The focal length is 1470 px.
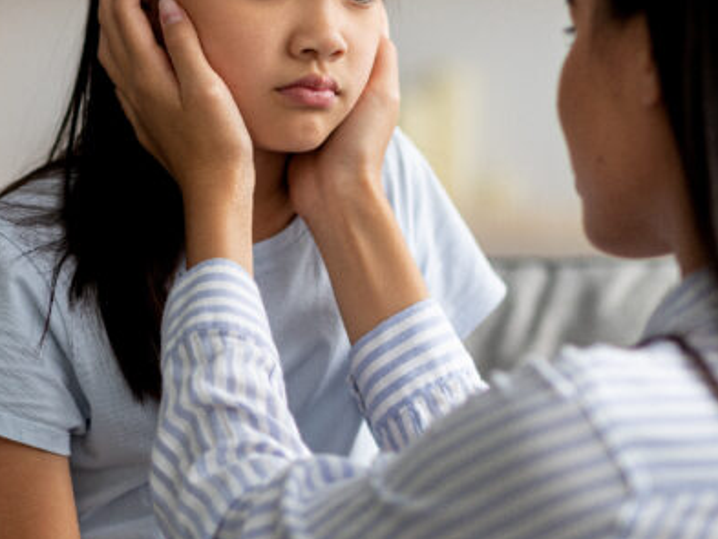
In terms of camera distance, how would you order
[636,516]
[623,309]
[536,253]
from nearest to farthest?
1. [636,516]
2. [623,309]
3. [536,253]

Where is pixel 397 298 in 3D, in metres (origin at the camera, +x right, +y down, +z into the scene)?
(0.03, 0.02, 1.13)

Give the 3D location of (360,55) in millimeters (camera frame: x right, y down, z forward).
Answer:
(1, -169, 1161)

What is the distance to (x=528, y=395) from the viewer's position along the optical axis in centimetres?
81

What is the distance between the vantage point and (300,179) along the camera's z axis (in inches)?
47.8

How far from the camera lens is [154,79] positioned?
3.57ft

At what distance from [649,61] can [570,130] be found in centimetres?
9

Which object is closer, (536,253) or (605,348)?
(605,348)

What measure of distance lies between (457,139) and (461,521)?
7.96 ft

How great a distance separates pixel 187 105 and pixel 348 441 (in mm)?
352

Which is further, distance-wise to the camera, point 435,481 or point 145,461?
point 145,461

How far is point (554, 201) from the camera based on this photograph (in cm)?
329

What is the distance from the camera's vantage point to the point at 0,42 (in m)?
3.37

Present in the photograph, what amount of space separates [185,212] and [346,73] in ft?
0.56

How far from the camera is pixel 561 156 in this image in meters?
3.32

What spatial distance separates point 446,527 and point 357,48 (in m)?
0.46

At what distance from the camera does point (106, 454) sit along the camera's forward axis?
115 centimetres

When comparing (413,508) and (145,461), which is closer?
(413,508)

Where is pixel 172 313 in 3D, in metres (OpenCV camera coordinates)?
(-0.13, 0.03, 0.99)

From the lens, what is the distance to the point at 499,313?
1642mm

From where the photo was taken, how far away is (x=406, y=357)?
1.10 metres

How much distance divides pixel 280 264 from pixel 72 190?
182mm

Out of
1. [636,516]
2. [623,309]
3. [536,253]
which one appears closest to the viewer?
[636,516]
